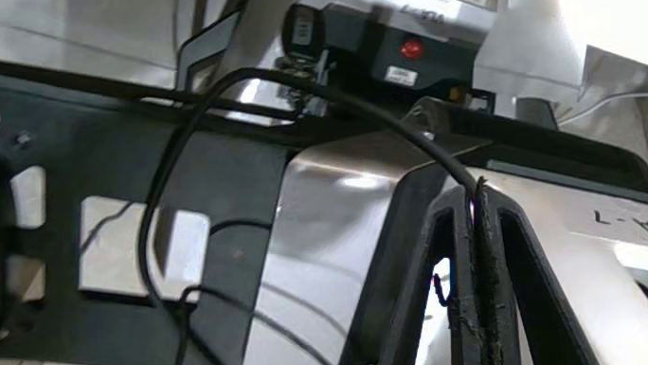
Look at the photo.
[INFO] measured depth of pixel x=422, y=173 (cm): 29.8
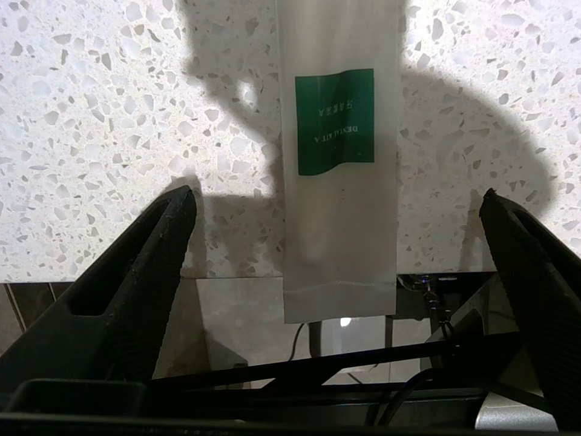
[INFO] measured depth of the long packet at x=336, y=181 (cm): 13.3
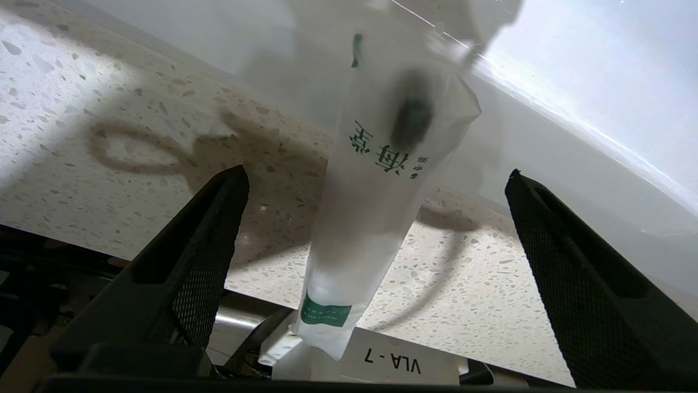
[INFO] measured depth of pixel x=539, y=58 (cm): 22.5
